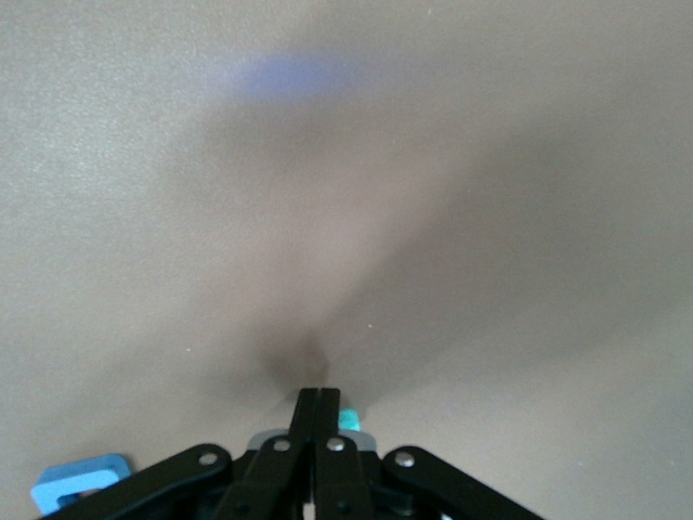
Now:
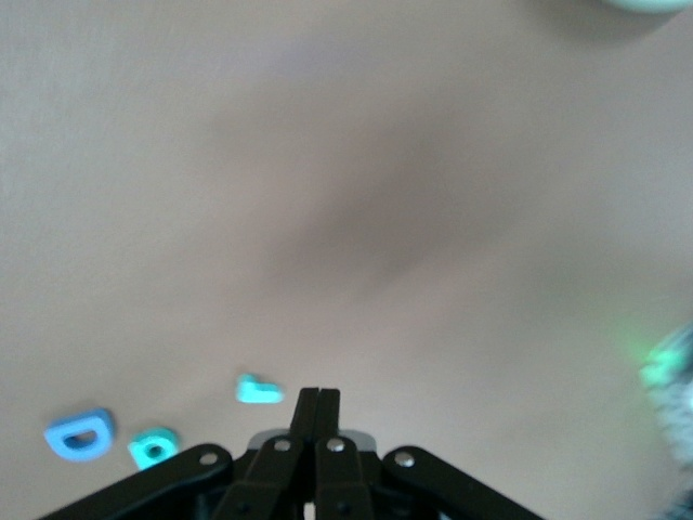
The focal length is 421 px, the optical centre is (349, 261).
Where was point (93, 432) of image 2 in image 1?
hidden
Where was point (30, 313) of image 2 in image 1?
[11, 297]
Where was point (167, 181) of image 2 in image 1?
[229, 74]
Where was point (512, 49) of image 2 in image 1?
out of view
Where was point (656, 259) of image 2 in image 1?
out of view
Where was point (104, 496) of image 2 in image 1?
on the gripper
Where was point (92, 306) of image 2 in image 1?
[105, 290]
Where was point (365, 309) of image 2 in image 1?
[537, 321]
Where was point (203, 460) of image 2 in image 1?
on the gripper
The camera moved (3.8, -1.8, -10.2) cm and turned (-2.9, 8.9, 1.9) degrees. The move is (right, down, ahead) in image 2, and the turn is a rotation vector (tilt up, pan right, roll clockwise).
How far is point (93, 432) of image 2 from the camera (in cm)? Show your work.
Match in image 1: hidden, so can't triangulate
Estimated depth: about 25.4 cm
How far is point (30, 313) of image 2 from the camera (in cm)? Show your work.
Match in image 1: (11, 297)
Lens distortion: small
Without the rotation = (11, 297) rotated by (2.9, -8.9, -1.9) degrees = (-110, 294)
Shift in x = -110 - 30 = -140 px
Pixels from centre = -110 - 349 = -459 px
Depth = (focal length * move right - pixels from centre * move ahead) / shift = (421 * 3.8 - (-459) * (-10.2)) / (-140) = (1599.8 - 4681.8) / (-140) = -3082 / (-140) = 22.0 cm
